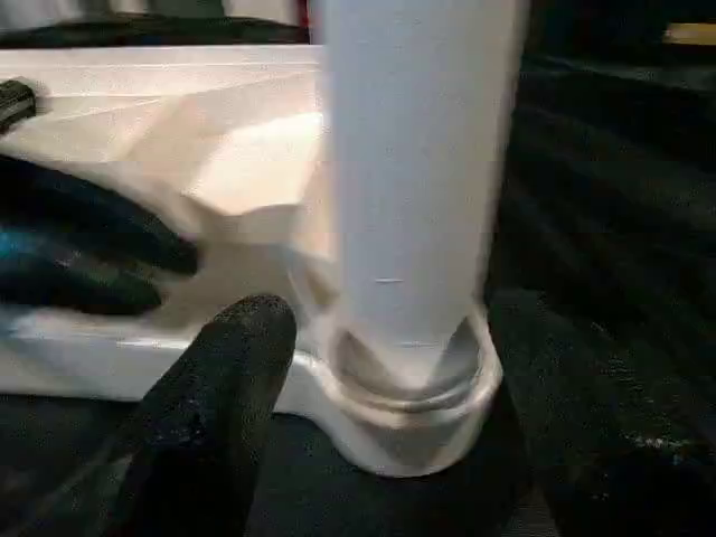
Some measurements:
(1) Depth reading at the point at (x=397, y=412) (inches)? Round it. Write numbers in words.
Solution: seven inches
